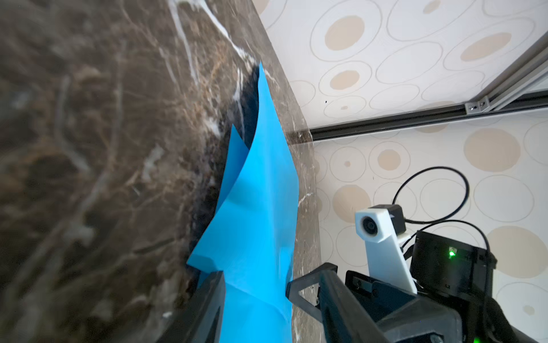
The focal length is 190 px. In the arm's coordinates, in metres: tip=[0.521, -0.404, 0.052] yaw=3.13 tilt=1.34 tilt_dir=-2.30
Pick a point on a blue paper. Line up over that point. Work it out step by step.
Blue paper: pixel (237, 248)
Going straight down, the gripper lands at: (215, 277)
Gap right in the image ≈ 0.013 m
Gap up in the image ≈ 0.013 m
Image right, in the arm's axes = (cos(yaw), sin(yaw)) = (cos(3.13), sin(3.13)) = (-1.000, 0.012)
Image up, in the arm's axes = (-sin(yaw), cos(yaw)) = (-0.012, -1.000)
Move = gap right × image right + gap up × image up = 0.013 × (-1.000, 0.012) + 0.013 × (-0.012, -1.000) = (-0.013, -0.013) m
New position = tip + move = (0.521, -0.404) + (-0.013, -0.013) = (0.508, -0.417) m
Length of the move = √((-0.013)² + (-0.013)²) = 0.018 m
Lined up before the move (within 0.02 m)? 0.018 < 0.02, so yes
